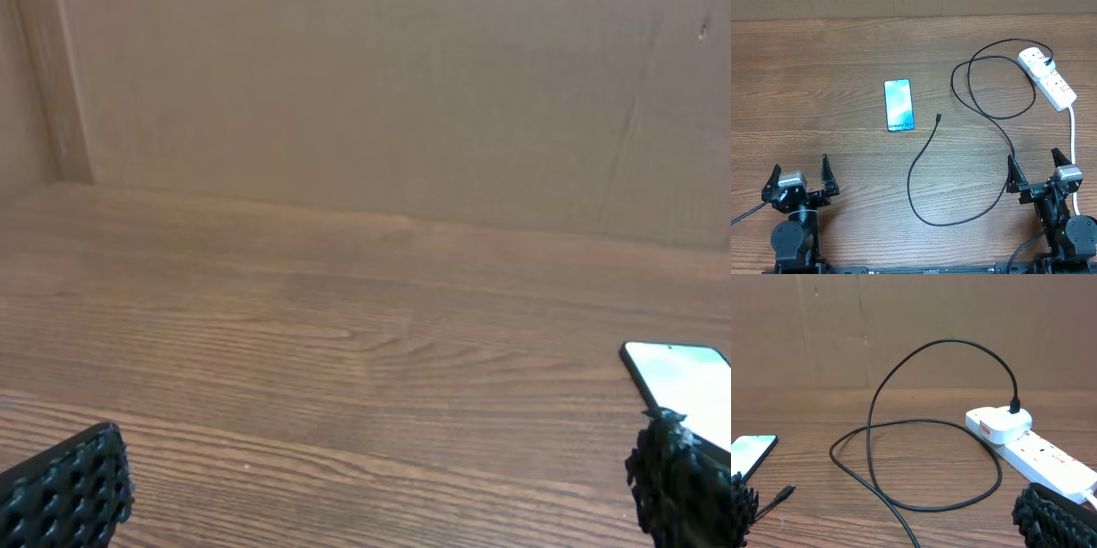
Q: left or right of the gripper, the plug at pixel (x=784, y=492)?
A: Left.
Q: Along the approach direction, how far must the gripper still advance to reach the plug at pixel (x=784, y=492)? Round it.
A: 8 inches.
